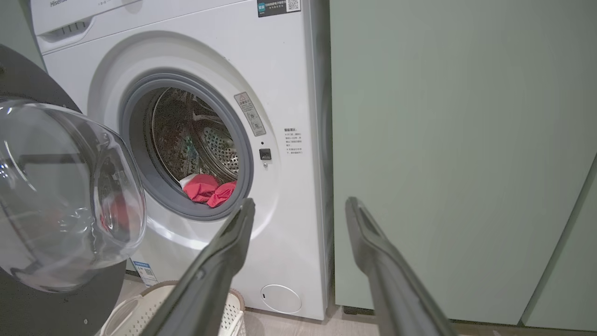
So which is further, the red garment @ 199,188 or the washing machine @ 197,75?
The red garment

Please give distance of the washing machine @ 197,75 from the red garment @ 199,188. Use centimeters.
31.6 centimeters

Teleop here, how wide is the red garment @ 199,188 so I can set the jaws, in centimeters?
8.7 centimeters

